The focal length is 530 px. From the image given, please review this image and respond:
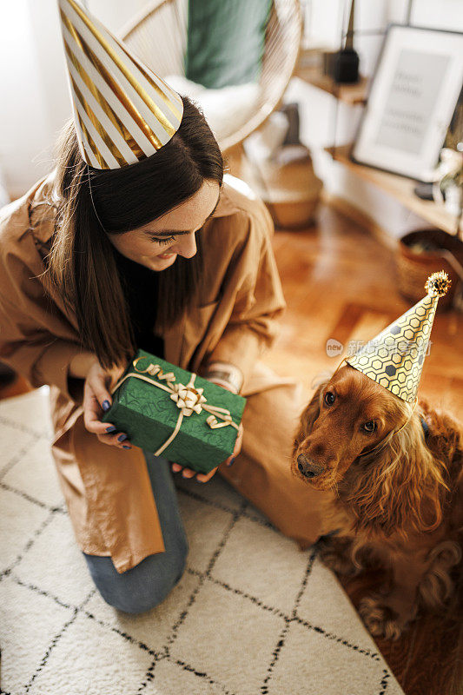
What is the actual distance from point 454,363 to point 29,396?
4.68 ft

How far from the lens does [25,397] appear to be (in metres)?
1.82

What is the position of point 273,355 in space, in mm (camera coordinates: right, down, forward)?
(150, 30, 1919)

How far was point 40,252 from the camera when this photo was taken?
1.11m

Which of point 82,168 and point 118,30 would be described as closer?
point 82,168

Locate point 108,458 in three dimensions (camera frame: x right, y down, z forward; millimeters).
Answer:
(-289, 260, 1253)

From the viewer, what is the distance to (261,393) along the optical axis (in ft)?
4.67

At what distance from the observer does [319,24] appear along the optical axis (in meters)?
2.49

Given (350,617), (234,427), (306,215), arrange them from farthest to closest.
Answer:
(306,215)
(350,617)
(234,427)

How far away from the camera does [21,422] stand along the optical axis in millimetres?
1732

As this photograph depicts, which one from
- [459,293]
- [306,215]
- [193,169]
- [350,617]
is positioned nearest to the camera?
[193,169]

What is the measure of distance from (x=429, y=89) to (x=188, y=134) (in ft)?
4.43

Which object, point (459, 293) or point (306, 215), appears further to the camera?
point (306, 215)

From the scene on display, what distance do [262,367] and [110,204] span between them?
0.76 m

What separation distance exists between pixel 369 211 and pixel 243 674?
2036 mm

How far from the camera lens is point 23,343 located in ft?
4.16

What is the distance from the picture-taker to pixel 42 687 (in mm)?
1162

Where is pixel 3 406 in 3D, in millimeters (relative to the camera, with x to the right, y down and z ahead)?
(-764, 196, 1789)

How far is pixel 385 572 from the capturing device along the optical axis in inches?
51.8

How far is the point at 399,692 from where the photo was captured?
1120 millimetres

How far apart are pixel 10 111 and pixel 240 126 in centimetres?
144

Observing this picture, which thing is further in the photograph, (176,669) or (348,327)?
(348,327)

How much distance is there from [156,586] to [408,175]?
1617 millimetres
